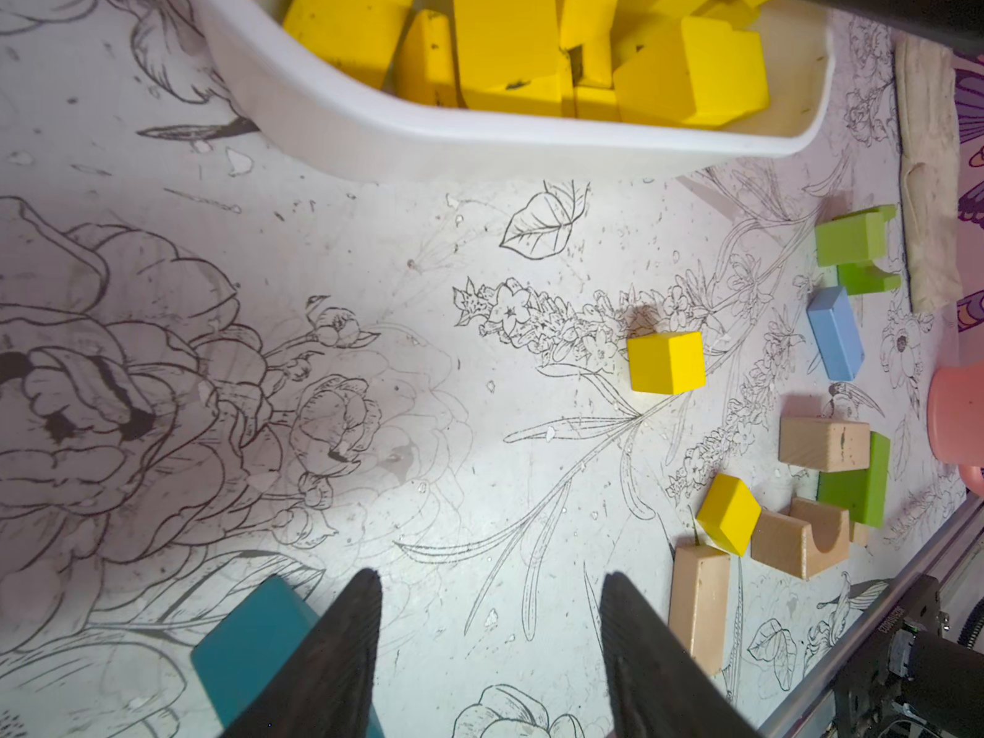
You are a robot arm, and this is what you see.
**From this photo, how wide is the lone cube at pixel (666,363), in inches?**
Just about 1.4 inches.

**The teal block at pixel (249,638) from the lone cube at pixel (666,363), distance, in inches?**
Close to 7.2 inches.

